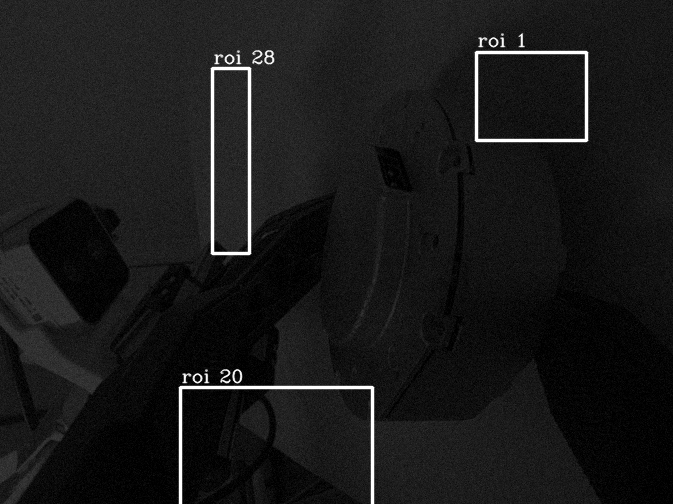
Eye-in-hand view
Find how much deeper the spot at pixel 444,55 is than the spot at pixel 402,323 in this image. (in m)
0.043 meters.
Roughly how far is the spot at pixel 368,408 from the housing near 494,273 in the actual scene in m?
0.045 meters.
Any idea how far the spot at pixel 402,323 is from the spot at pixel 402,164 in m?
0.036 meters.
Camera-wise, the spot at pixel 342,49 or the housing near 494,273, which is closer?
The housing near 494,273.
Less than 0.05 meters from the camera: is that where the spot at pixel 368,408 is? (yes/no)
No.
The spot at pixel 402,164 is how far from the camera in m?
0.095 meters.
